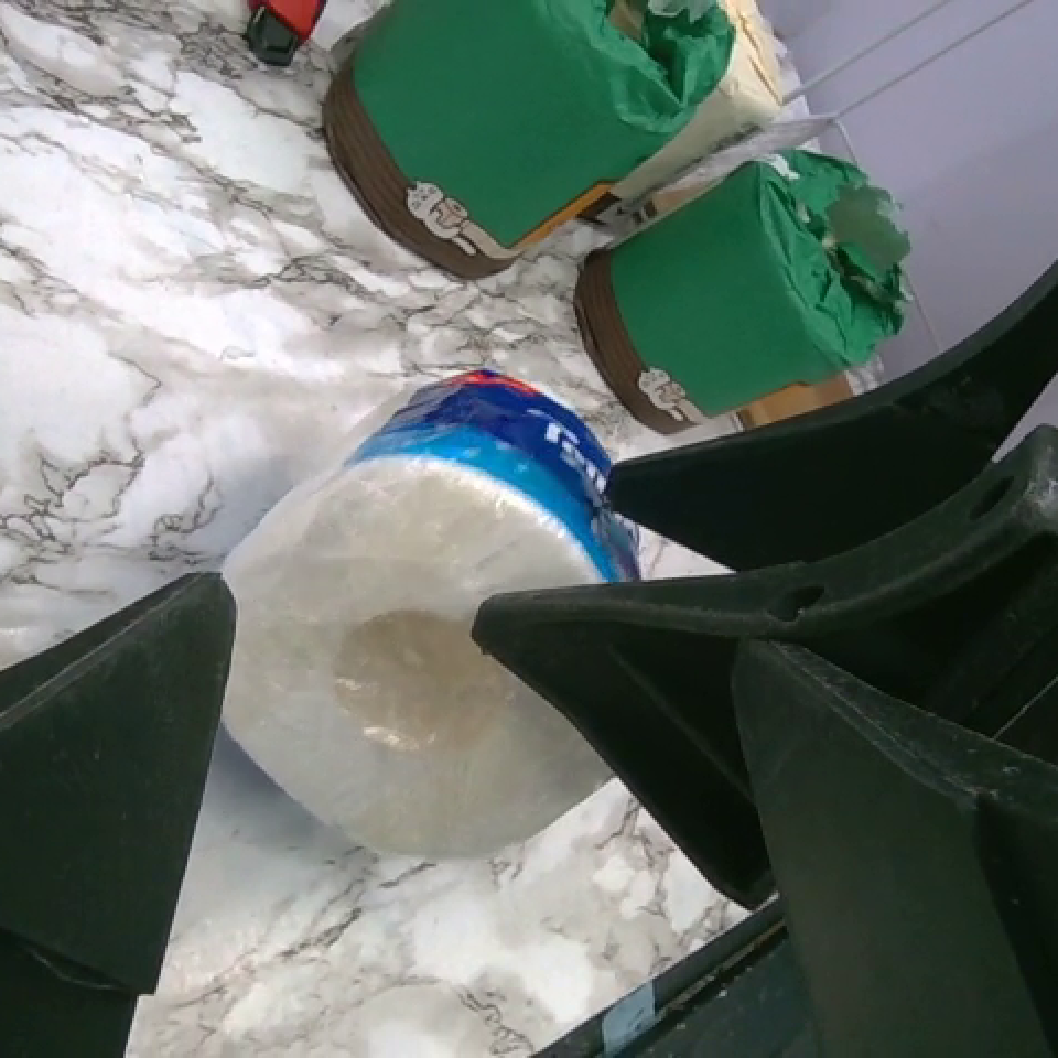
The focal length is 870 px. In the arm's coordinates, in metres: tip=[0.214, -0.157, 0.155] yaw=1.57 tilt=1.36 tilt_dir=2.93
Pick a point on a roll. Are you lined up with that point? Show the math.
Roll: pixel (364, 699)
Where the gripper would land if lowered straight down: (134, 748)
Offset right in the picture ≈ 0.023 m
Offset up in the picture ≈ 0.005 m
Picture right, in the arm's axes = (cos(yaw), sin(yaw)) = (cos(1.57), sin(1.57)) = (0.001, 1.000)
Picture up, in the arm's axes = (-sin(yaw), cos(yaw)) = (-1.000, 0.001)
Move = offset right · picture right + offset up · picture up = 0.023 · (0.001, 1.000) + 0.005 · (-1.000, 0.001) = (-0.005, 0.023) m
Target = tip + move = (0.214, -0.157) + (-0.005, 0.023) = (0.209, -0.134) m
Distance to move = √((-0.005)² + 0.023²) = 0.024 m
Lined up (within 0.02 m)? 0.024 ≥ 0.02, so no
